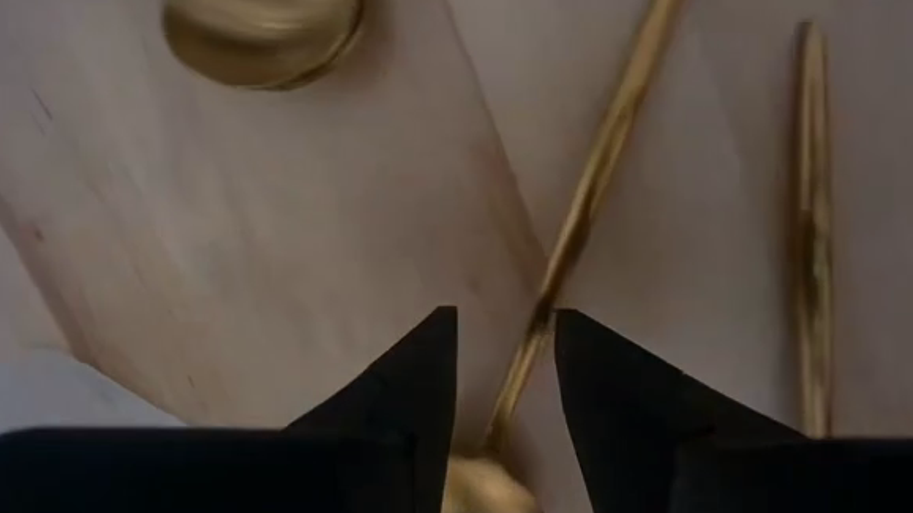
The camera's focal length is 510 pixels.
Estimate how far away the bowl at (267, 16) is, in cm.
9.9
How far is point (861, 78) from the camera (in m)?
0.102
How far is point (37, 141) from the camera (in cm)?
13.5
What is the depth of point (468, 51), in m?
0.113
